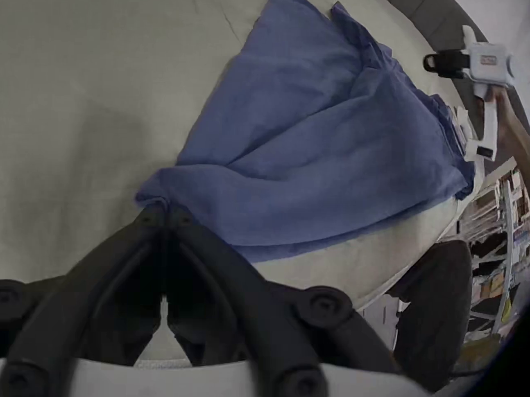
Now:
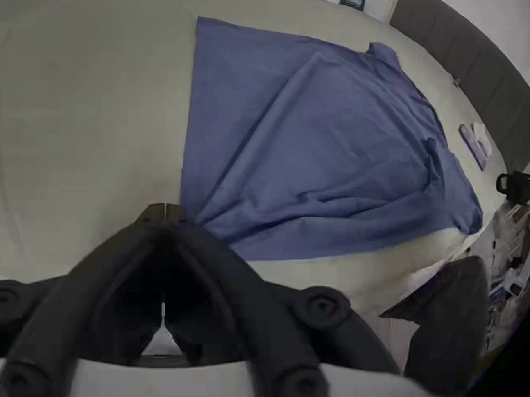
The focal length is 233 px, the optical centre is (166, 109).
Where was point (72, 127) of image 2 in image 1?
[7, 87]
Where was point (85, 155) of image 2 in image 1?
[26, 129]
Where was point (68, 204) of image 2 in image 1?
[6, 210]
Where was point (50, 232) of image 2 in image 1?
out of view
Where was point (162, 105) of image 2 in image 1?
[136, 51]
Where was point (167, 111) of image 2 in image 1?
[143, 59]
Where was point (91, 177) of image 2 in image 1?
[35, 164]
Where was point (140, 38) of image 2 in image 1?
out of view
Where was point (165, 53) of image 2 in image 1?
out of view
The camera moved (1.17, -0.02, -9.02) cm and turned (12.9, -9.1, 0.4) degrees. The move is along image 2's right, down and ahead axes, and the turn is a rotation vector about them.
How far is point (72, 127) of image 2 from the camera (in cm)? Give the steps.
Same point in image 1: (7, 87)
Lens distortion: too large to triangulate
Estimated depth: about 27.9 cm
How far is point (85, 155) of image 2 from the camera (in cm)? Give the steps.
Same point in image 1: (26, 129)
Lens distortion: too large to triangulate
Estimated depth: about 25.3 cm
